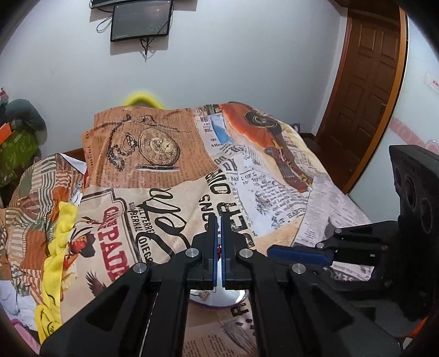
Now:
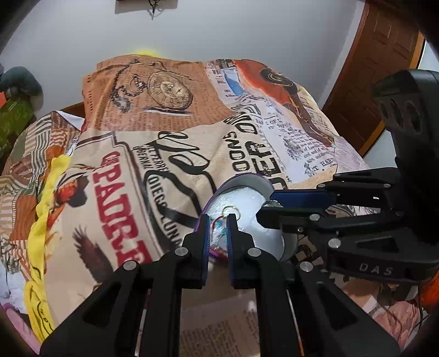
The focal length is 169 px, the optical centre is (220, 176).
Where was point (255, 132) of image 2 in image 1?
[228, 192]
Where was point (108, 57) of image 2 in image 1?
[106, 98]
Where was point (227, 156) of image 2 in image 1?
[200, 219]
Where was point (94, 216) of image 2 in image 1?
[101, 265]
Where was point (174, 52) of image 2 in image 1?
[168, 94]
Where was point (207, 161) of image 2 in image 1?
[184, 223]
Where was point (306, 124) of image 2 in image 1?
[287, 167]
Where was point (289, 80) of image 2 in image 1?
[273, 120]
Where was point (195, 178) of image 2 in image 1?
[174, 239]
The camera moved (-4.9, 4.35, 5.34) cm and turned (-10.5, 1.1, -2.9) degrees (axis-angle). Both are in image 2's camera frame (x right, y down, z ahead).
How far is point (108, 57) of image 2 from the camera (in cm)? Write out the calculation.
Same point in image 1: (106, 98)
Lens distortion: too large to triangulate
Estimated depth ≈ 74.5 cm
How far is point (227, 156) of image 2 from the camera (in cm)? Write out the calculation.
Same point in image 1: (200, 219)
Lens distortion: small
Corrected for the turn = (200, 219) rotated by (10.5, -1.1, 2.9) degrees = (196, 186)
Disparity in x = 196 − 227 = -31 px
Pixels from centre = 196 − 220 = -24 px
Depth = (focal length × move right − pixels from centre × move ahead) ÷ disparity = (169 × (-4.9) − (-24) × 5.34) ÷ (-31) = (-828.1 − (-128.16)) ÷ (-31) = -699.94 ÷ (-31) = 22.6 cm
